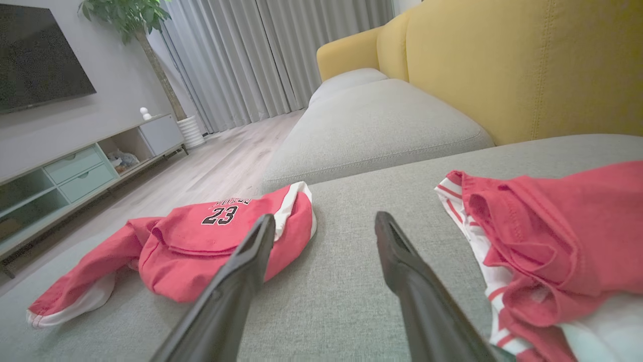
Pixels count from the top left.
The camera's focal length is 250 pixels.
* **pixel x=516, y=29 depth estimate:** 0.424 meters
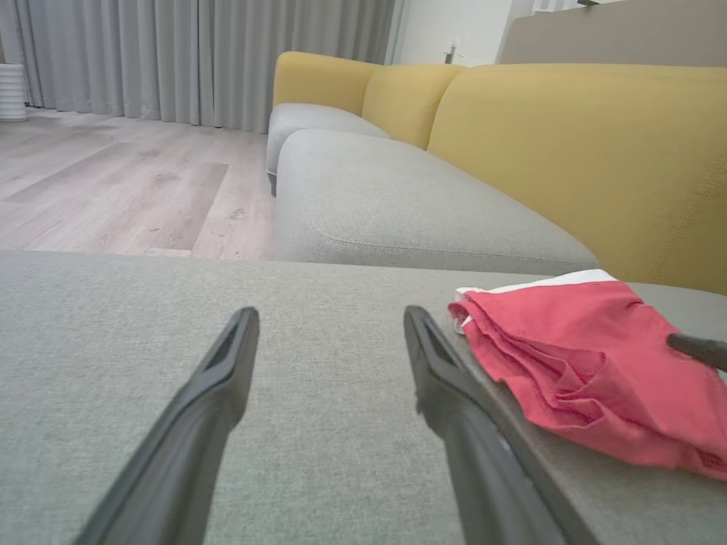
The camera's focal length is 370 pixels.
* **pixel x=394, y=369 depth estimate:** 0.236 meters
